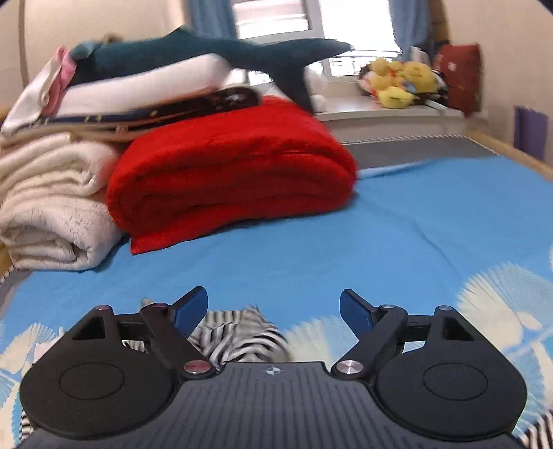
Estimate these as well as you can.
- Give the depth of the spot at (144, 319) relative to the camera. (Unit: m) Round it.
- Maybe 0.08 m.
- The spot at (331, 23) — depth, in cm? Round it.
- Depth: 134 cm.
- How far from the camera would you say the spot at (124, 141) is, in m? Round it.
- It's 0.59 m away.
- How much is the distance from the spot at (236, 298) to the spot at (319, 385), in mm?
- Around 361 mm, point to point.
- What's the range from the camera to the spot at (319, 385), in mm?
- 50 mm from the camera.
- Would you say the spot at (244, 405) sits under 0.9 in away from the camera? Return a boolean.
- false
